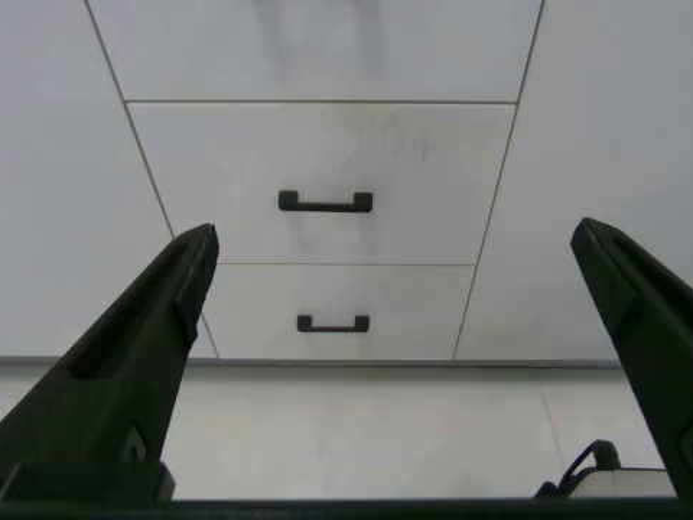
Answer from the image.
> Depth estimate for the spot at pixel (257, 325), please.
68.5 centimetres.
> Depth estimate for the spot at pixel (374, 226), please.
55.2 centimetres.
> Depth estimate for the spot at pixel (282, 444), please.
75.4 centimetres.
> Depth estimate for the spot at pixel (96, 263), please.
61.0 centimetres.
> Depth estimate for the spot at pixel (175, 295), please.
10.2 centimetres.
